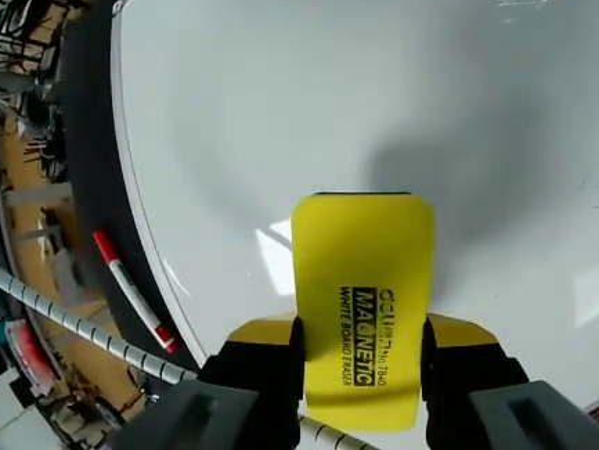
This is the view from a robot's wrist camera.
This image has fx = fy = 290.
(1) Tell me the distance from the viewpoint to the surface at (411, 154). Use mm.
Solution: around 158 mm
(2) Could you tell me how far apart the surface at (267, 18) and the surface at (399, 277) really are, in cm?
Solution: around 18.6 cm
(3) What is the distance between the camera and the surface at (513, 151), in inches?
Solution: around 5.4 in
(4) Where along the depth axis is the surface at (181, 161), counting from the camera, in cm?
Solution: around 20.8 cm
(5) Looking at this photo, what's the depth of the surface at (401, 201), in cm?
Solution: around 8.6 cm
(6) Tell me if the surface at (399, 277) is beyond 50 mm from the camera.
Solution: yes
